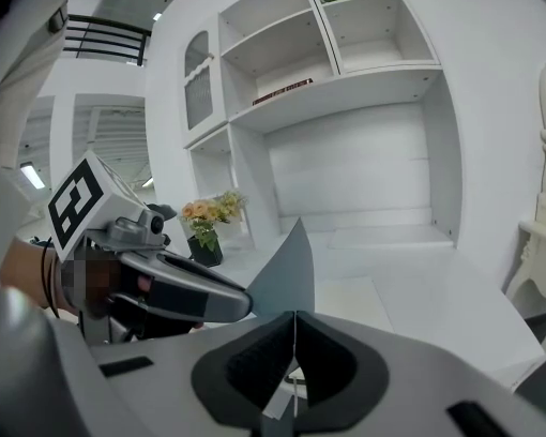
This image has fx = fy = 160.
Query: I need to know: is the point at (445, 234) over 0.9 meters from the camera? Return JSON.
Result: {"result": false}
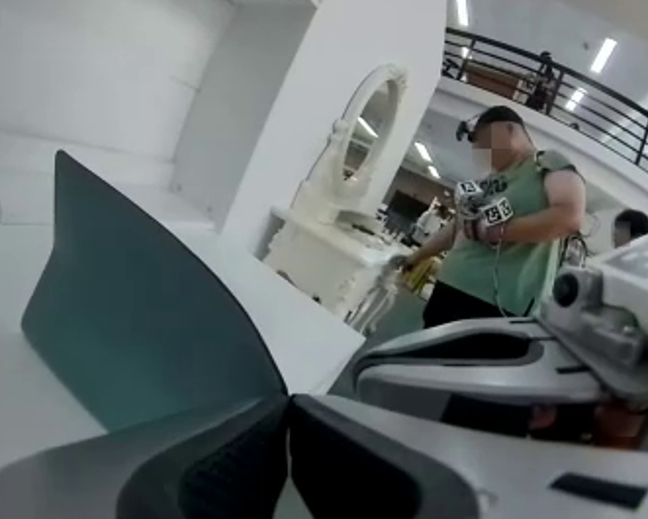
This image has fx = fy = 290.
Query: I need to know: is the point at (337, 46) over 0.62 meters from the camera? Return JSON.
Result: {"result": true}
